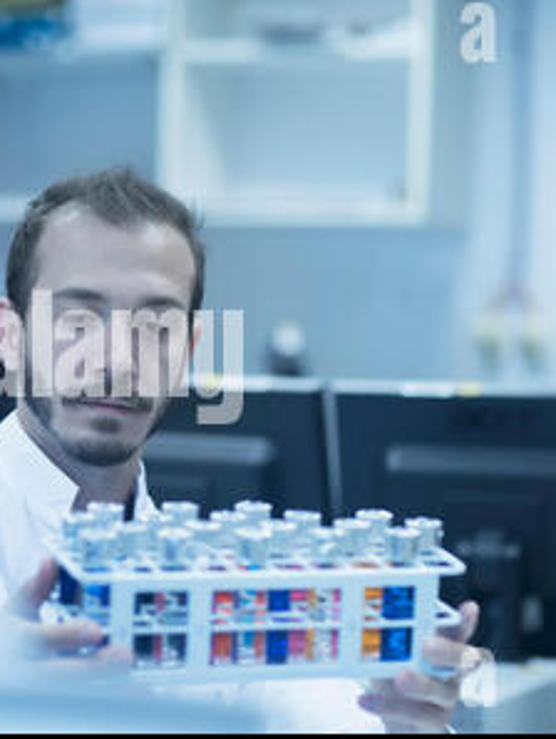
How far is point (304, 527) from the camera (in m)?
2.148
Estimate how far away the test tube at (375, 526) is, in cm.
217.8
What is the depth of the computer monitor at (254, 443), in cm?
243.3
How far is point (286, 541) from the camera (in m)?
2.122
